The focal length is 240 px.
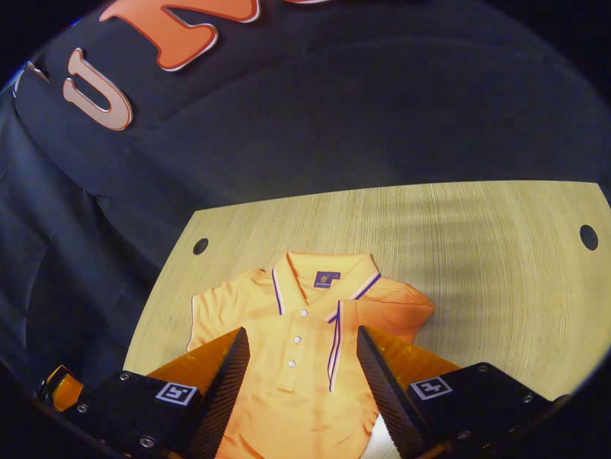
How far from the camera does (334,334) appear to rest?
0.928 feet

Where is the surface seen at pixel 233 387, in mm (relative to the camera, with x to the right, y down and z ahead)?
(-35, 89, 87)

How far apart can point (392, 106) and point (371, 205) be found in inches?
8.28

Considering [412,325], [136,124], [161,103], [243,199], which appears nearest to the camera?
[412,325]

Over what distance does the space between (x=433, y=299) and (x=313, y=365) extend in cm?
18.6

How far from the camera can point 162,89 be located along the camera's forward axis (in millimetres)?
264

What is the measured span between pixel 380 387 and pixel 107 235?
0.957 meters

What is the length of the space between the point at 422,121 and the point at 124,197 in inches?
32.46

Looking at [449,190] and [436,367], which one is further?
[449,190]

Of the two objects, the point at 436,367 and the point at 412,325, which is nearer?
the point at 436,367

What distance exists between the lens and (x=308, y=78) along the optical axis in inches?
9.46

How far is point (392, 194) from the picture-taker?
410 mm

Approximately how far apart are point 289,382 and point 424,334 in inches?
7.52

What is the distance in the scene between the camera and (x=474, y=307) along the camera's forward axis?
22.6cm

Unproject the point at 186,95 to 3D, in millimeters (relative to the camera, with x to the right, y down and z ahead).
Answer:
(-186, -245, 282)

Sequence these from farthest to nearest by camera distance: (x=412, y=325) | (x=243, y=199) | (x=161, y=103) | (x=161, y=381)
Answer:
(x=243, y=199), (x=161, y=103), (x=412, y=325), (x=161, y=381)

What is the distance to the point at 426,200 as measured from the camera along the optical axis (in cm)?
36.8

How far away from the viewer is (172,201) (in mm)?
663

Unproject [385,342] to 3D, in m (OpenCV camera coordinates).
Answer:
(0.046, 0.071, 0.111)

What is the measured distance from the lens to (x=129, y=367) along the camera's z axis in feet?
1.217

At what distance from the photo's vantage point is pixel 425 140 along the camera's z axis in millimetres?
293

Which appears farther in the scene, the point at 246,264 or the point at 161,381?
the point at 246,264

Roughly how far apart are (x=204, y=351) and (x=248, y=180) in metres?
0.447
